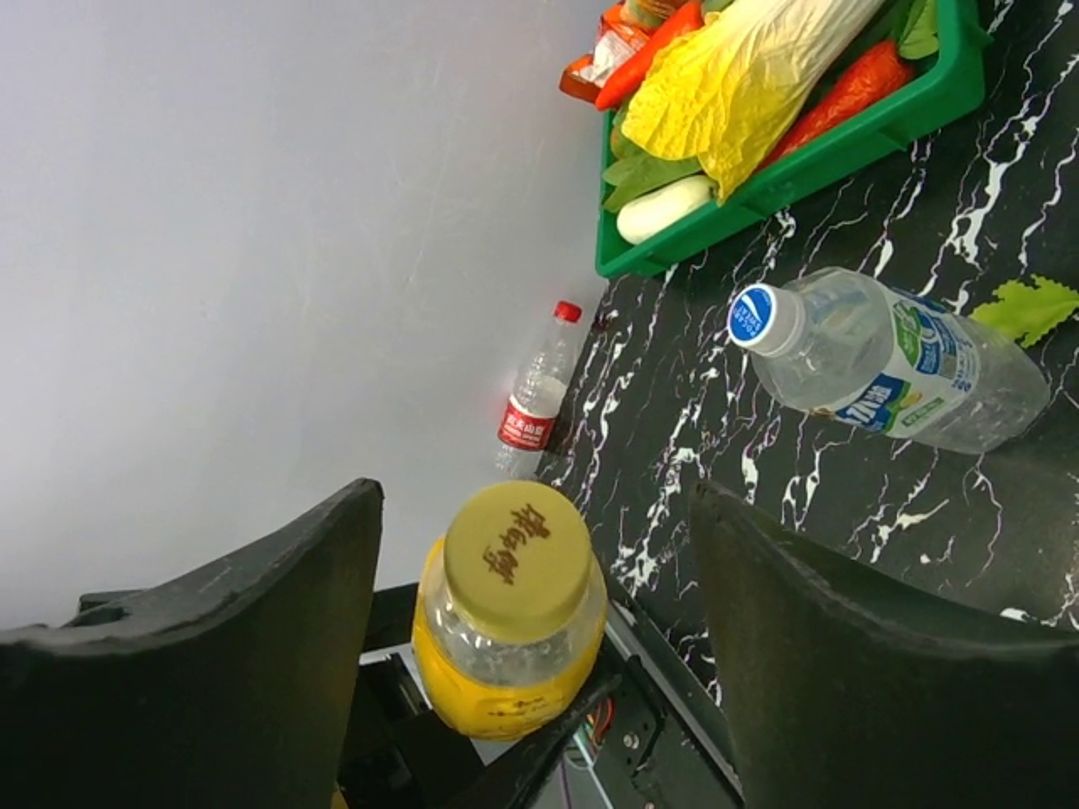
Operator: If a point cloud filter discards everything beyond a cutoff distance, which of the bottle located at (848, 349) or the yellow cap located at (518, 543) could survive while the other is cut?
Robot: the yellow cap
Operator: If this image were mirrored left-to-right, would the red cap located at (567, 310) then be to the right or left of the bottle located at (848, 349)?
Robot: right
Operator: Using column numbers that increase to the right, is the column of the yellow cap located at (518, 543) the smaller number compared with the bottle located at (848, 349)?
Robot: yes
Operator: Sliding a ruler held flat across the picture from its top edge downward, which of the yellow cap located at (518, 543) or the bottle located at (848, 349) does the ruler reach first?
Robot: the bottle
